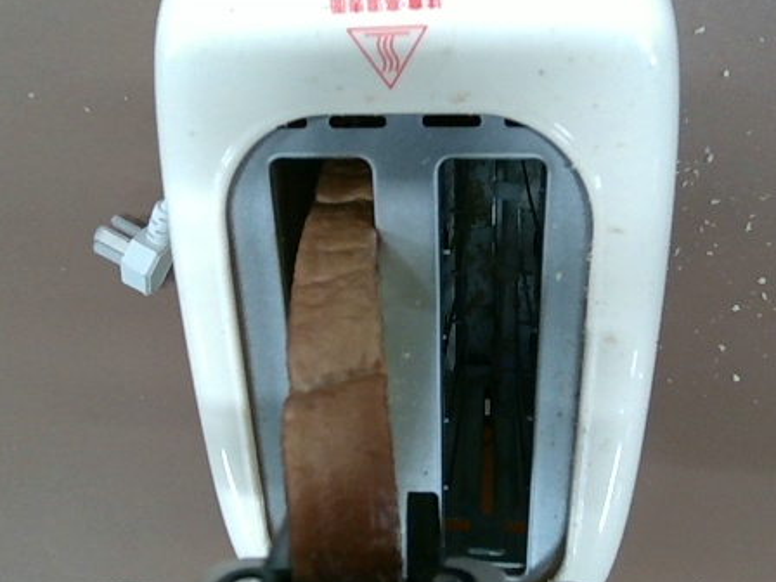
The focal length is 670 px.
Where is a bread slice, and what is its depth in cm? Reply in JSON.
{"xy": [342, 426], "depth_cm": 11.7}
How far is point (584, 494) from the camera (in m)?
0.184
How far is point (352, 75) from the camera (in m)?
0.149
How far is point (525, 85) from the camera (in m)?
0.146
